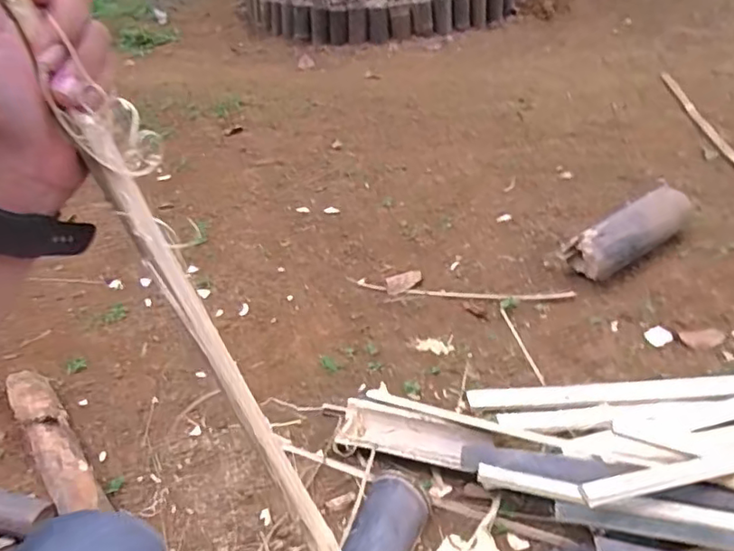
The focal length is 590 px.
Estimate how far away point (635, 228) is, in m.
1.264
